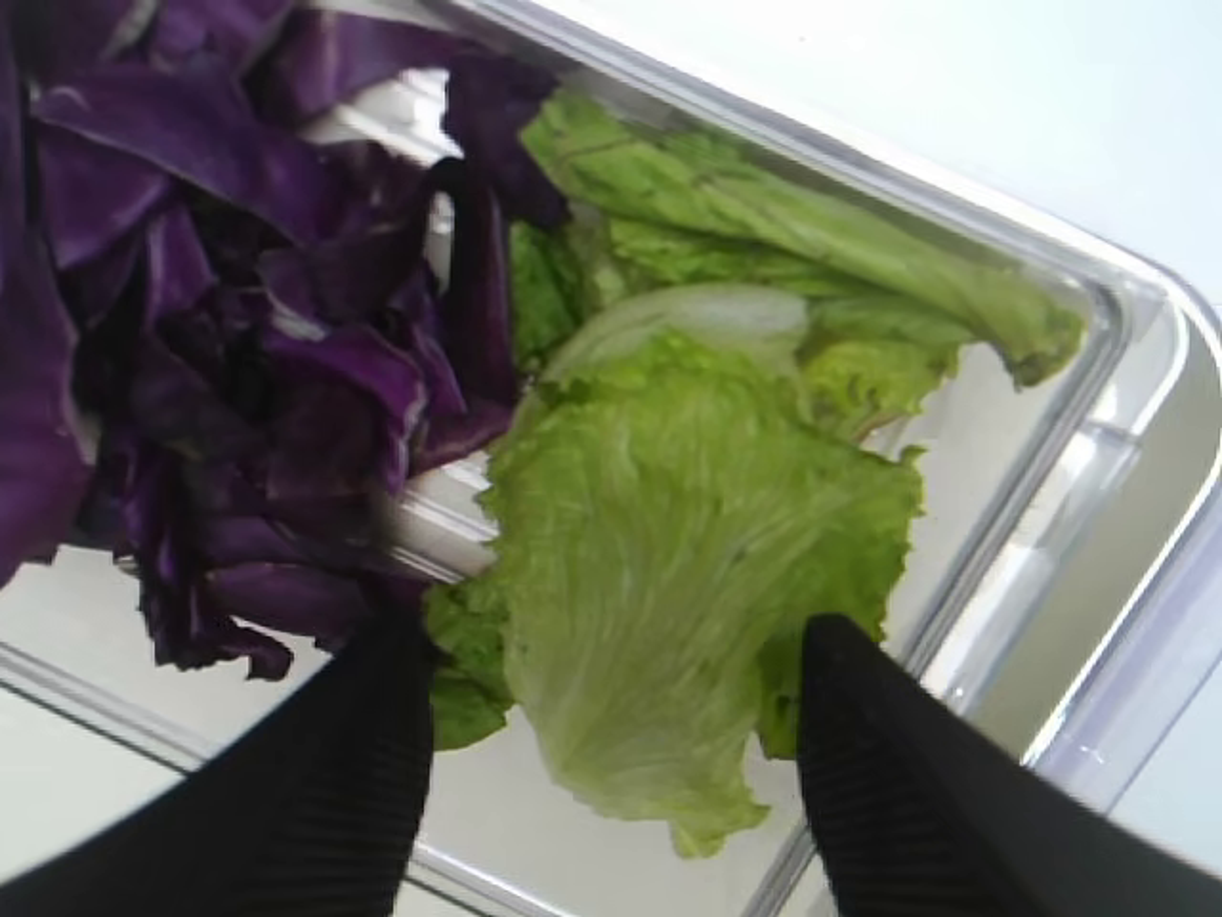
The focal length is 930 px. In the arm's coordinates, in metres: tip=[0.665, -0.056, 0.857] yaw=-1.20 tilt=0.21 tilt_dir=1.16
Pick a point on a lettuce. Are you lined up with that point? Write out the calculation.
Lettuce: pixel (688, 554)
Spot straight below the gripper: (639, 599)
Gap right in the image ~ 0.007 m
Gap up in the image ~ 0.008 m
Image right, in the arm's axes = (cos(yaw), sin(yaw)) = (cos(-1.20), sin(-1.20)) = (0.362, -0.932)
Image up, in the arm's axes = (-sin(yaw), cos(yaw)) = (0.932, 0.362)
Move = gap right * image right + gap up * image up = 0.007 * (0.362, -0.932) + 0.008 * (0.932, 0.362) = (0.010, -0.004) m
Target = tip + move = (0.665, -0.056) + (0.010, -0.004) = (0.675, -0.060) m
Distance to move = sqrt(0.010**2 + (-0.004)**2) = 0.011 m
Lined up (within 0.02 m)? 0.011 < 0.02, so yes
